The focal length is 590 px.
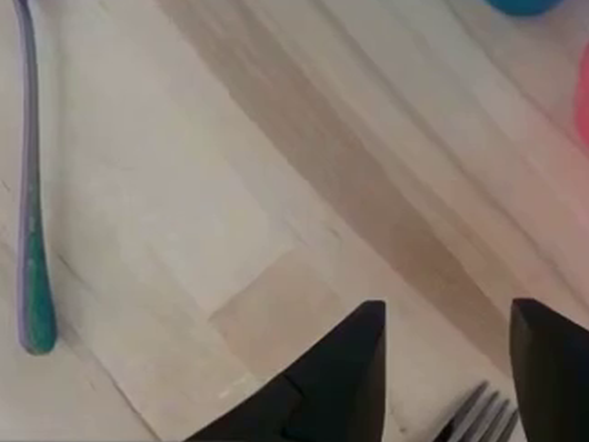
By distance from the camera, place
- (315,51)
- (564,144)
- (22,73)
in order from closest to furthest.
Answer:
1. (564,144)
2. (315,51)
3. (22,73)

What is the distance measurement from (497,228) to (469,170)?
0.025m

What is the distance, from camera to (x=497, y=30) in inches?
8.67

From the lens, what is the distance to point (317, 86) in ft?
0.776

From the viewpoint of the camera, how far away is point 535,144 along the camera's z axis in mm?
216

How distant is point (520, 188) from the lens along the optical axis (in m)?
0.217

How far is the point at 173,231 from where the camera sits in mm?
249

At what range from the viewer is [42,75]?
26.4 cm

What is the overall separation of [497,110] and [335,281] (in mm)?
92

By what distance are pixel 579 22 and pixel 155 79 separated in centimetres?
17.0

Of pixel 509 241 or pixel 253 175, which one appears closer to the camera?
pixel 509 241

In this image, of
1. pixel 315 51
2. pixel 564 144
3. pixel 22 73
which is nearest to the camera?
pixel 564 144

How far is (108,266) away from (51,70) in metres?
0.084

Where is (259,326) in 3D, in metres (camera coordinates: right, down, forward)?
(-0.013, 0.042, 0.240)

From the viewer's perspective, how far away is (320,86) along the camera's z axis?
0.236m

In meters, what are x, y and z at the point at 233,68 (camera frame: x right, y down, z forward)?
(-0.023, -0.061, 0.245)

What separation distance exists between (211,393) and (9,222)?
0.358 feet

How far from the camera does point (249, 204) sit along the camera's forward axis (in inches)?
9.53

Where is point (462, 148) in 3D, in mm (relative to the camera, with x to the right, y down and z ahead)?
(65, -28, 223)

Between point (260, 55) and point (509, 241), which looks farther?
point (260, 55)

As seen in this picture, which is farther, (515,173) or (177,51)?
(177,51)

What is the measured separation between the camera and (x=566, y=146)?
21.3 centimetres

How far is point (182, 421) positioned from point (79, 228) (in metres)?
0.089
